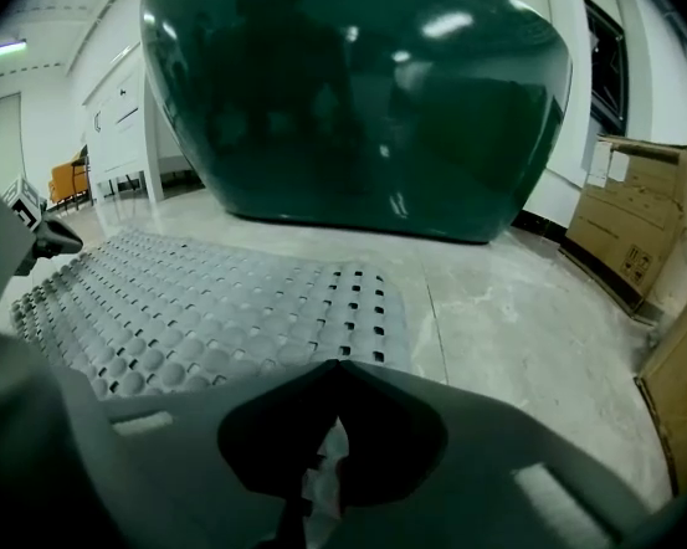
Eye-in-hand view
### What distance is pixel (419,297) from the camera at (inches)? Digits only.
9

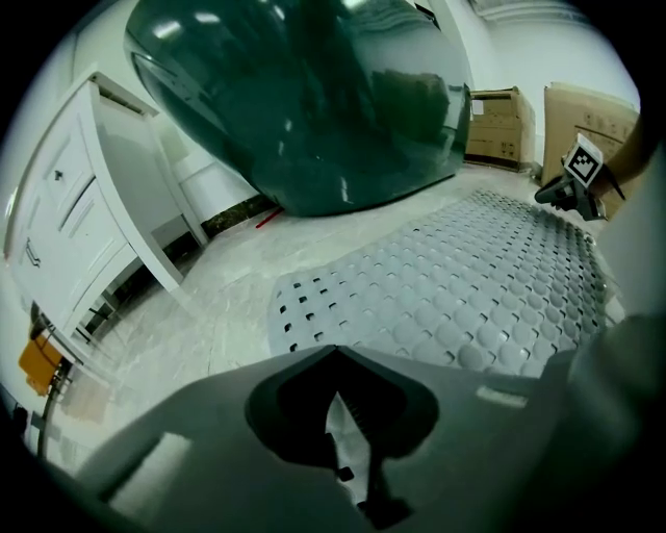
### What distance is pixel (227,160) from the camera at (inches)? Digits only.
12

